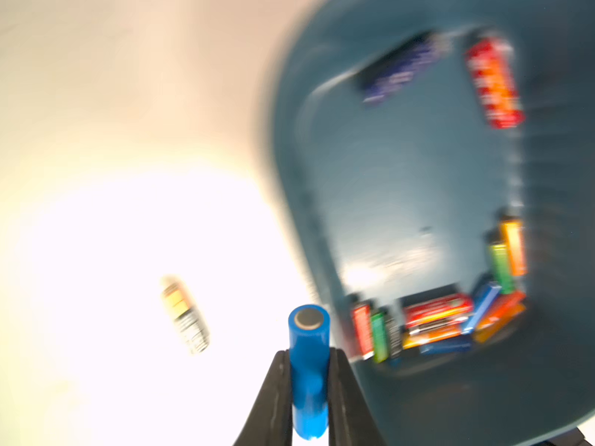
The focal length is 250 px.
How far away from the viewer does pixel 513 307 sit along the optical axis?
0.18 m

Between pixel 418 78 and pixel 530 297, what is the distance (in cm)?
17.6

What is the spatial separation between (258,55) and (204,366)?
208 millimetres

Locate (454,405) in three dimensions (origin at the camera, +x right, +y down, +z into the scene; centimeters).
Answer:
(11.5, 12.4, 17.5)

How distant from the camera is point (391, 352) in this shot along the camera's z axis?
19.3 cm

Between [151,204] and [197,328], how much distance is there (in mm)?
83

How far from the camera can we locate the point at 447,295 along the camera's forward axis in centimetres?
18.5

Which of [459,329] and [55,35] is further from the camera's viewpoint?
[459,329]

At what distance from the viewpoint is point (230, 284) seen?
0.18m

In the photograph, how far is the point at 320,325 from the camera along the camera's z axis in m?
0.08

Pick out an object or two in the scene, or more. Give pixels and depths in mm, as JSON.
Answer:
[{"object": "blue battery", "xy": [309, 339], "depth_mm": 75}]

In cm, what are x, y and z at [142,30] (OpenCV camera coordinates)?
(-8.0, -9.4, 13.5)

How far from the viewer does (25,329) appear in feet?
0.61

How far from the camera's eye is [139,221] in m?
0.17

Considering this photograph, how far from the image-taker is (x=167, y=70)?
0.14m

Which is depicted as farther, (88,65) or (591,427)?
(591,427)

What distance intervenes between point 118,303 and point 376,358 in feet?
0.63

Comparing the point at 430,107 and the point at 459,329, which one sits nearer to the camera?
the point at 430,107
